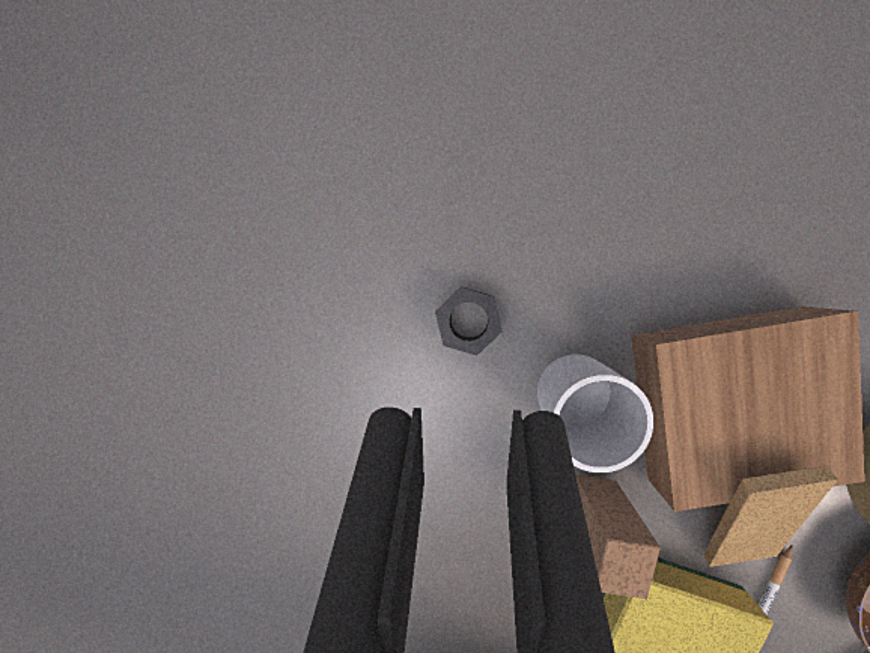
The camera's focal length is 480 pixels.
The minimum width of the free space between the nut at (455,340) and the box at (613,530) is 4 inches.
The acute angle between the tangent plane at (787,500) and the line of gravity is 53 degrees.
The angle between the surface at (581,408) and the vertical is 90 degrees.
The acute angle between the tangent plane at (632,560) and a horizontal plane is 0 degrees.
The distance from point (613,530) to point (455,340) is 6 inches.
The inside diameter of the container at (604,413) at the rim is 2 inches.
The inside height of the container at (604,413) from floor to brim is 3 inches.
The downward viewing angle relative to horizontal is 82 degrees.
